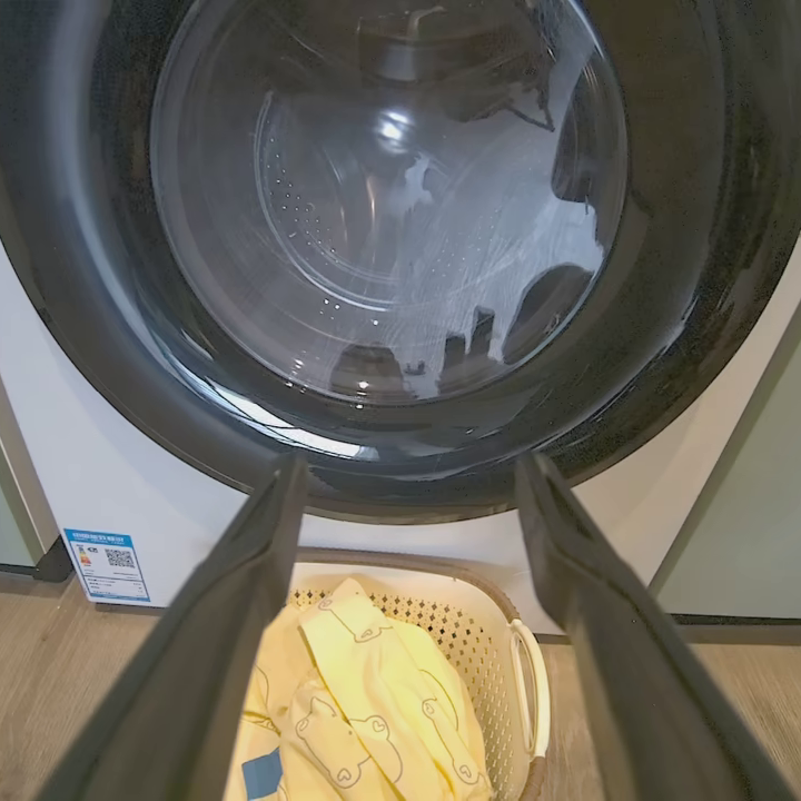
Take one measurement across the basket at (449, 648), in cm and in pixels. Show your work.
Physical size ~ 23.3 cm
Edges: (347, 550), (548, 742)
Apparent size = sqrt((548 - 347)**2 + (742 - 550)**2) = 278 px
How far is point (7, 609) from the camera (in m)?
0.613
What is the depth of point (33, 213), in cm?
31.9
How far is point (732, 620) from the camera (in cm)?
61.4
